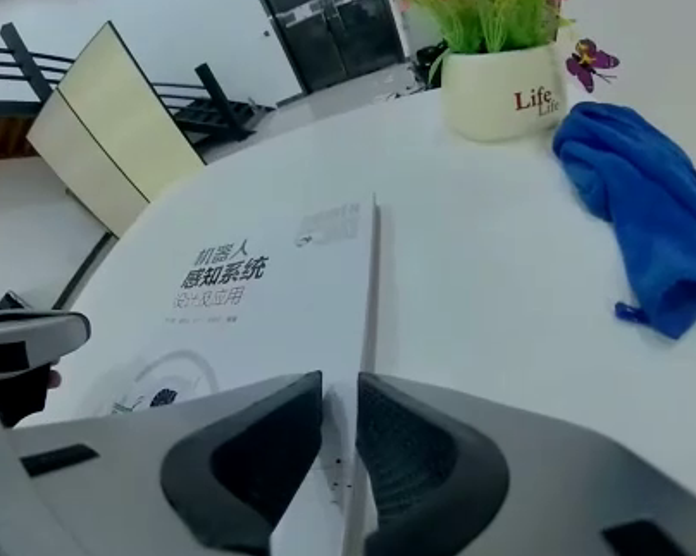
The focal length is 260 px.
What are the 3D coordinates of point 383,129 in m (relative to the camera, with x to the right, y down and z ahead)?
(0.044, -0.178, 0.281)

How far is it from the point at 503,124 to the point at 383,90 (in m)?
3.492

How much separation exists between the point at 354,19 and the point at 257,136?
8.487ft

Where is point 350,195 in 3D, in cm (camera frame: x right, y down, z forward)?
(0.2, -7.2, 21.9)

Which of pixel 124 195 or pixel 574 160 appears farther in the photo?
pixel 124 195

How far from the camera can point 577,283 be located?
0.110 metres

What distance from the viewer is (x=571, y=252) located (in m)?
0.119

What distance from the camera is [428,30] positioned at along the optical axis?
8.155ft

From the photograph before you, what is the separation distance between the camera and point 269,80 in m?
3.812

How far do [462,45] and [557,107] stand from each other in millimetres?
105

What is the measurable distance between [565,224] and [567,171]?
0.166 ft

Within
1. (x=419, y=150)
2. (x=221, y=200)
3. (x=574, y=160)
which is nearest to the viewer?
(x=574, y=160)

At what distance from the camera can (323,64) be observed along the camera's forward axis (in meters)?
3.666

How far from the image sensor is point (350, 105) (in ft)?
9.224

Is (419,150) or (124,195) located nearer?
(419,150)

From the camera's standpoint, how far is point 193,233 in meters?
0.288

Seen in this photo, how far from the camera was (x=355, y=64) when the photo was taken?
3645 millimetres

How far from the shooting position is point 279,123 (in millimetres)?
3461

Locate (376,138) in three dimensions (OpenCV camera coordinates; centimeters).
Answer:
(3.4, -16.1, 27.3)

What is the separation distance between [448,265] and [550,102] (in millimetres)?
192

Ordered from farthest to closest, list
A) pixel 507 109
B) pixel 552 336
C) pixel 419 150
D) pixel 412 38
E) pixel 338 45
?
pixel 338 45 → pixel 412 38 → pixel 419 150 → pixel 507 109 → pixel 552 336

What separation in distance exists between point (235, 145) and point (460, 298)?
14.175ft
